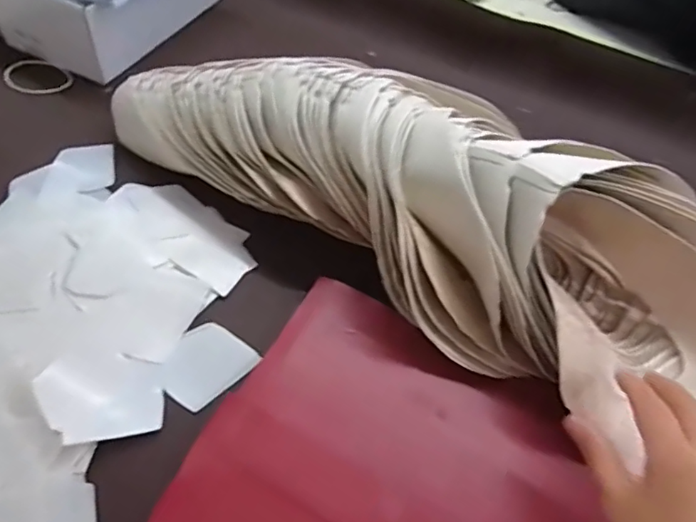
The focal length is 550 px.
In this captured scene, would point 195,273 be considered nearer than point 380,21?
Yes

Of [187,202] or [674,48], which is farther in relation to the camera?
[674,48]

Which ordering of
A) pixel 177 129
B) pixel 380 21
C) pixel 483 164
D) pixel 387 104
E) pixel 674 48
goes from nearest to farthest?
pixel 483 164 < pixel 387 104 < pixel 177 129 < pixel 674 48 < pixel 380 21

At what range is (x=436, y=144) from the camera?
41.5 cm

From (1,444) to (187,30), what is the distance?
1.839 ft

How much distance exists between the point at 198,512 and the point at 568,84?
62.3 centimetres

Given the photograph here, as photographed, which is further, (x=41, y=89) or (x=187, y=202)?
(x=41, y=89)

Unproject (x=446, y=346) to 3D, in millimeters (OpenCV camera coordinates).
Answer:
(73, 63, 411)

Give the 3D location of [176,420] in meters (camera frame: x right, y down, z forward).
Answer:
(-0.127, 0.117, 0.401)

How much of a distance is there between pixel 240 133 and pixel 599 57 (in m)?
0.45

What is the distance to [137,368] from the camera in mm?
426

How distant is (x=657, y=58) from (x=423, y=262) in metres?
0.43

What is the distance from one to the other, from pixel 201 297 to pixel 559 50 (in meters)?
0.52

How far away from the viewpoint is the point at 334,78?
46.4 cm

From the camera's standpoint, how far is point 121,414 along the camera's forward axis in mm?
394

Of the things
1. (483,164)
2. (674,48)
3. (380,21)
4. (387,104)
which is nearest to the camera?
(483,164)

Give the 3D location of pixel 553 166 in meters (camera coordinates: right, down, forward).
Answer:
(0.143, -0.066, 0.389)

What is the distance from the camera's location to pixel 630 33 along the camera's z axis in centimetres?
63.8

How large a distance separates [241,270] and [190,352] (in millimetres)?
87

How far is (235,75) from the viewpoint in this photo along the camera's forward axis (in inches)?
19.32

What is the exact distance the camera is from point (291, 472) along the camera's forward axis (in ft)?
1.19

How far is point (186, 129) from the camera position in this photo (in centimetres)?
49.1

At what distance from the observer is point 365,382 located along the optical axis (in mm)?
405
